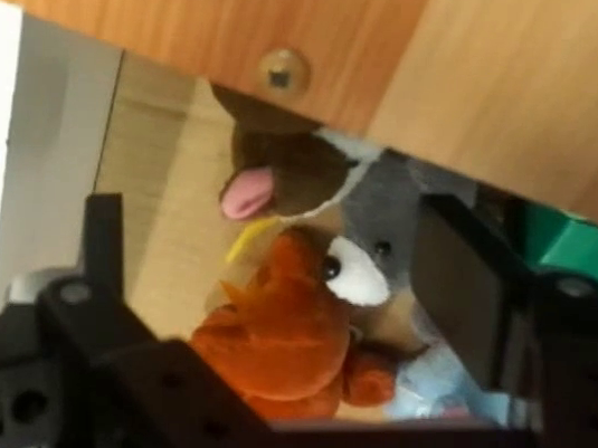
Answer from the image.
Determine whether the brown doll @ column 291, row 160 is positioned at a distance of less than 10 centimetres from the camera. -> No.
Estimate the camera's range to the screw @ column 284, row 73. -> 12.4 centimetres.
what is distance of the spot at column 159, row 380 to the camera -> 9.4 centimetres.
